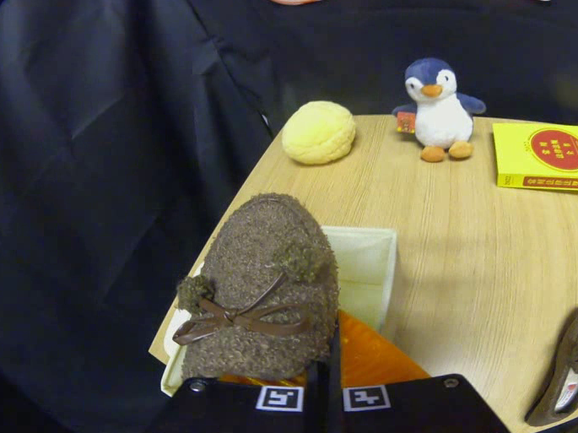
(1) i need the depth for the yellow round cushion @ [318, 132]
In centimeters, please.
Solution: 53.6
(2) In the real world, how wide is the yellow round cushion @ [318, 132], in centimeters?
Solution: 15.9
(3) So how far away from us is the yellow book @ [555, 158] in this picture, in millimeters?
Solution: 367
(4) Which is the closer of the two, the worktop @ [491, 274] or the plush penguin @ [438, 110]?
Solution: worktop
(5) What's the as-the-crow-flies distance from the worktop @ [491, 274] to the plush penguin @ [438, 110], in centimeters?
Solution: 34.5
